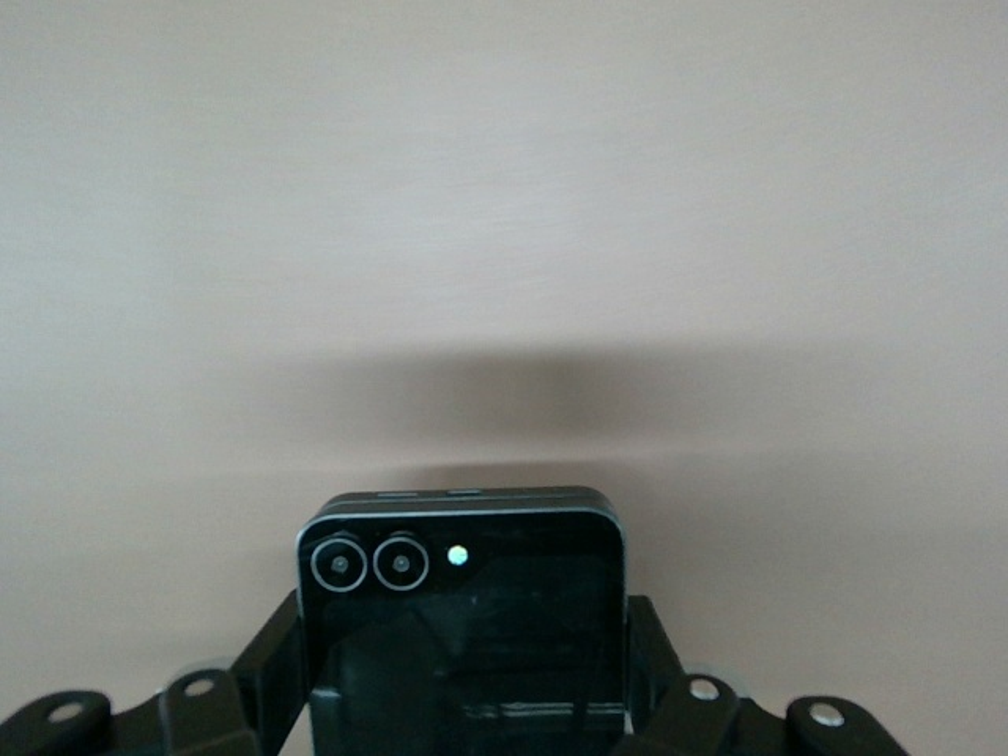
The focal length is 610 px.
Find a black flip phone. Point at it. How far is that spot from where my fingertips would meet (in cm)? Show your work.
Where the fingertips would meet: pixel (470, 615), depth ~ 16.4 cm
Black flip phone: pixel (463, 613), depth ~ 12.7 cm
Ahead = object depth - fingertip depth = 12.7 - 16.4 = -3.7 cm
Right of the fingertips ~ 0.1 cm
Down from the fingertips ~ -1.4 cm
Total distance = sqrt(ahead**2 + right**2 + down**2) = sqrt((-3.7)**2 + 0.1**2 + (-1.4)**2) = 4.0 cm
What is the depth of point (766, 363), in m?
0.195
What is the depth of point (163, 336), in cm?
20.0
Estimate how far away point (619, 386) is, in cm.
19.7
